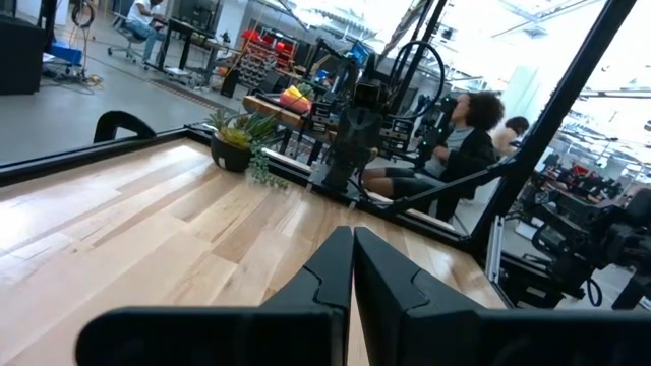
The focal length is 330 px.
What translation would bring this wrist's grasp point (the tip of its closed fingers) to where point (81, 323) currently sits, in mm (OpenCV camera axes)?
(-205, 91, 149)

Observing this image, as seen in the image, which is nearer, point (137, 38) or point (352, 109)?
point (352, 109)

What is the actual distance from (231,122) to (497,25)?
503.8cm

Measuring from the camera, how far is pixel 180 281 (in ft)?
1.13

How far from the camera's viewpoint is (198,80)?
4970 millimetres

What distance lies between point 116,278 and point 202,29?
5246 mm

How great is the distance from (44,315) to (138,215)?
0.592 ft

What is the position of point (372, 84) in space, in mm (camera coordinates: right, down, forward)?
(86, -193, 630)

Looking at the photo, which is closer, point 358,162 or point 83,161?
point 83,161

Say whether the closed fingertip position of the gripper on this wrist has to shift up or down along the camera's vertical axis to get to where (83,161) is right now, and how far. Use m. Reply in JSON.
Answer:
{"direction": "up", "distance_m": 0.055}

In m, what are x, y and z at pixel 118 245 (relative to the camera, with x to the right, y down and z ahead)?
(-0.227, 0.065, 0.354)

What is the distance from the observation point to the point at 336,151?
2.400ft

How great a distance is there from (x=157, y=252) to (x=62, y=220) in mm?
106

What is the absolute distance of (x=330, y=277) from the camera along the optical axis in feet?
0.23

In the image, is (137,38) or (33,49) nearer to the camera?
(33,49)

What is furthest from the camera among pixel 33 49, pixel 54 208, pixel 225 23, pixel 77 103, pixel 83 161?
pixel 225 23

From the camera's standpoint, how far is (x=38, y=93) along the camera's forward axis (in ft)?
9.75

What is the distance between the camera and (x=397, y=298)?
0.203ft

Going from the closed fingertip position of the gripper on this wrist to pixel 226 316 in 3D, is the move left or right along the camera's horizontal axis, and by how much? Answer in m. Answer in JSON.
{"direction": "left", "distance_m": 0.020}

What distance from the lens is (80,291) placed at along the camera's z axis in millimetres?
285

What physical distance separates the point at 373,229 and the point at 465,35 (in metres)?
4.87

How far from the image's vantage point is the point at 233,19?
4672 millimetres

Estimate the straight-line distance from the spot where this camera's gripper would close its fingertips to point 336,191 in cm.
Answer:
64.5

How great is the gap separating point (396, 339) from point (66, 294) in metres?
0.33

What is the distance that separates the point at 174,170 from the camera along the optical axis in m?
0.58

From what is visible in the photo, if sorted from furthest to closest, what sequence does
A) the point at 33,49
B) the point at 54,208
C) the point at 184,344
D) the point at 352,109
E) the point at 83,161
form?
the point at 33,49 > the point at 352,109 > the point at 83,161 > the point at 54,208 > the point at 184,344

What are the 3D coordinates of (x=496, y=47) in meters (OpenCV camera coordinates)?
(2.376, -1.944, 4.583)
